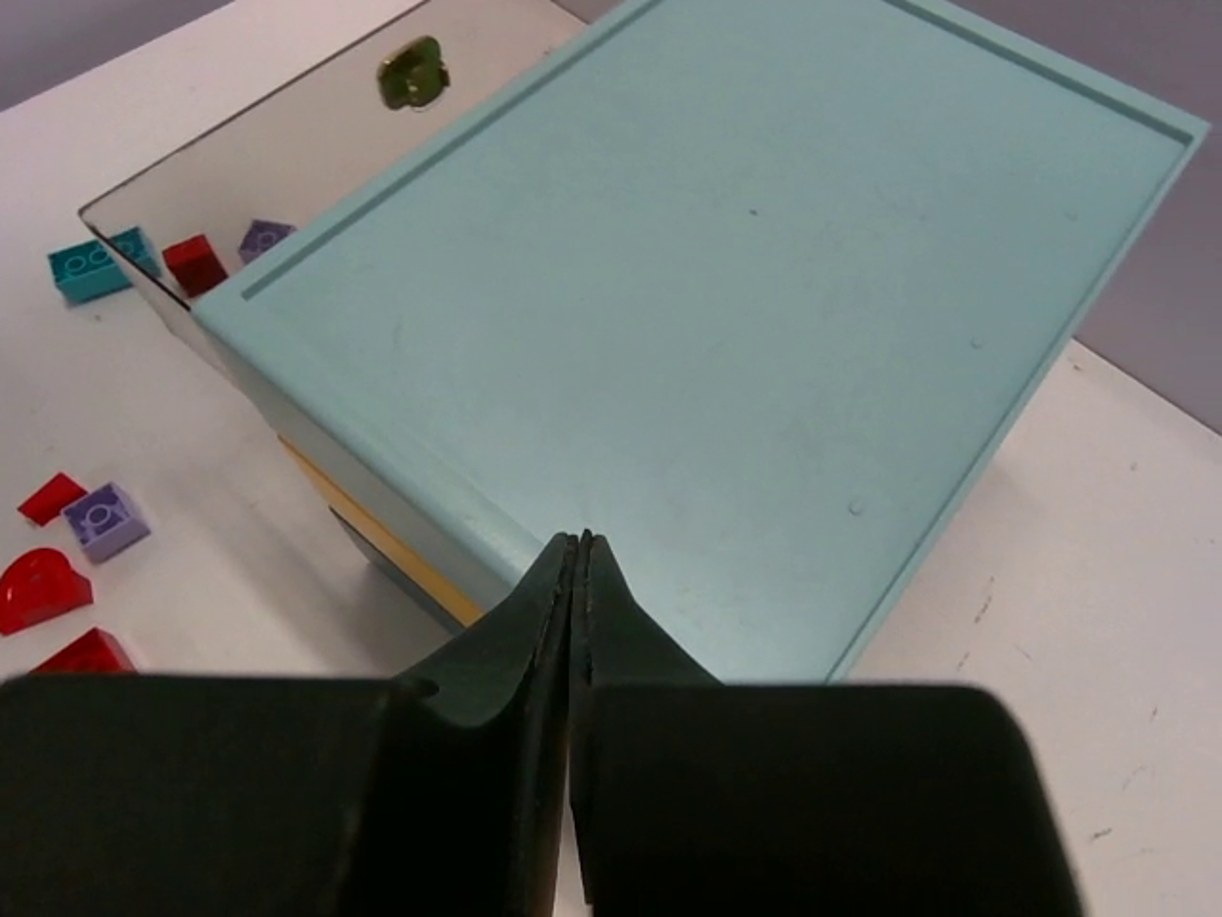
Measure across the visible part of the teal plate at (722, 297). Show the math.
Actual span ≈ 22.4 cm
Edge pixels: (482, 109), (994, 448)
Span in the image = √((994 - 482)² + (448 - 109)²) = 614 px
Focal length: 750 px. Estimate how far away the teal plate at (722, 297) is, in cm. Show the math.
Distance from the camera = focal length × actual span / span in the image = 750 × 22.4 / 614 = 27.4 cm
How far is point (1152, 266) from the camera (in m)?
0.476
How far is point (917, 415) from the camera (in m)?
0.234
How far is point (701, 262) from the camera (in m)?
0.262
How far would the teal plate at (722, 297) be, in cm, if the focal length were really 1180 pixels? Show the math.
Distance from the camera = focal length × actual span / span in the image = 1180 × 22.4 / 614 = 43.0 cm
